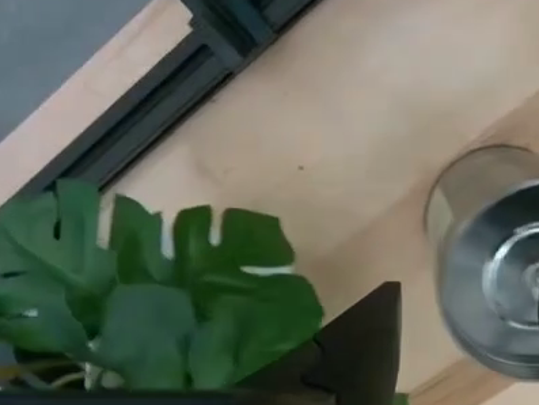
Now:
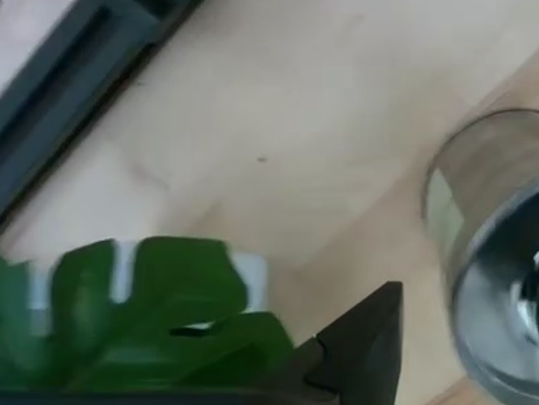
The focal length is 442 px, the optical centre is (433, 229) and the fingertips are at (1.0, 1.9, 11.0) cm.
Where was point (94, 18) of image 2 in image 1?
[195, 52]
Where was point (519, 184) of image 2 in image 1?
[496, 195]
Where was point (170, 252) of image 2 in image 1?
[245, 219]
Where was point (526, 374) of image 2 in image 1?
[496, 342]
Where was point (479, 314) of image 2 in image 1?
[461, 287]
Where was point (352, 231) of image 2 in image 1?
[366, 232]
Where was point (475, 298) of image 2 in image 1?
[457, 273]
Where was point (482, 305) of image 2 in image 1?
[463, 279]
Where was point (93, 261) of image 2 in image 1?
[197, 218]
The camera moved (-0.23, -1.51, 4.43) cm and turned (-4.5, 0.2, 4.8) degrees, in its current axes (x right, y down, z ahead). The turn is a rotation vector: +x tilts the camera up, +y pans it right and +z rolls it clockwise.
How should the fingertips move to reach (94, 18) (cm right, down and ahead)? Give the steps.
In image 1: (195, 52)
Lens distortion: small
Without the rotation = (195, 52) rotated by (4.5, -0.2, -4.8) degrees = (169, 32)
Disparity in x = 169 - 94 = 75 px
Pixels from centre = 169 - 433 = -264 px
Depth = (focal length · move right - pixels from centre · move ahead) / disparity = (442 · (-0.23) - (-264) · 4.43) / 75 = (-101.66 - (-1169.52)) / 75 = 1067.86 / 75 = 14.2 cm
Right of the camera ≈ -11.1 cm
Down from the camera ≈ -6.9 cm
Offset = (right, down, depth) - fingertips = (-11.1, -6.9, 14.2) - (1.0, 1.9, 11.0) = (-12.1, -8.8, 3.2) cm
Between the fingers? no
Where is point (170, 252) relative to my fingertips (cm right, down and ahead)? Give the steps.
In image 1: (245, 219)
Lens distortion: small
Without the rotation = (245, 219) rotated by (4.5, -0.2, -4.8) degrees = (241, 200)
Disparity in x = 241 - 170 = 71 px
Pixels from centre = 241 - 433 = -192 px
Depth = (focal length · move right - pixels from centre · move ahead) / disparity = (442 · (-0.23) - (-192) · 4.43) / 71 = (-101.66 - (-850.56)) / 71 = 748.9 / 71 = 10.5 cm
Right of the camera = (x - centre x) · depth / focal length = (170 - 433) · 10.5 / 442 = -6.2 cm
Down from the camera = (y - centre y) · depth / focal length = (252 - 229) · 10.5 / 442 = 0.5 cm
Offset = (right, down, depth) - fingertips = (-6.2, 0.5, 10.5) - (1.0, 1.9, 11.0) = (-7.2, -1.4, -0.5) cm
Between the fingers? no
